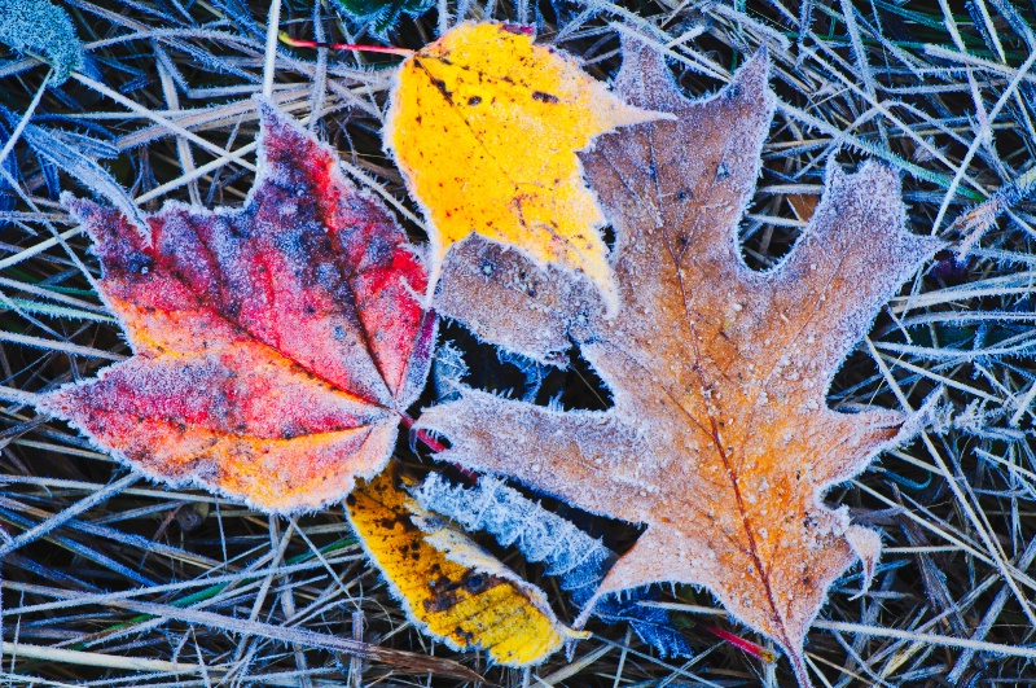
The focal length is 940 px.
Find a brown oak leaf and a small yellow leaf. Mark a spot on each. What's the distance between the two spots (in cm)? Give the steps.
Brown oak leaf: pixel (699, 358), depth ≈ 18.1 cm
Small yellow leaf: pixel (504, 145), depth ≈ 16.9 cm
Offset in the image plane ≈ 5.3 cm
Depth offset = 18.1 - 16.9 = 1.2 cm
Total distance = √(offset in the image plane² + depth offset²) = √(5.3² + 1.2²) = 5.4 cm
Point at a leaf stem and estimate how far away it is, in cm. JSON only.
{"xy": [742, 644], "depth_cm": 20.2}
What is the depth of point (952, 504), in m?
0.215
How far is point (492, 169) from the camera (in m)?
0.169
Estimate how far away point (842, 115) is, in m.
0.213
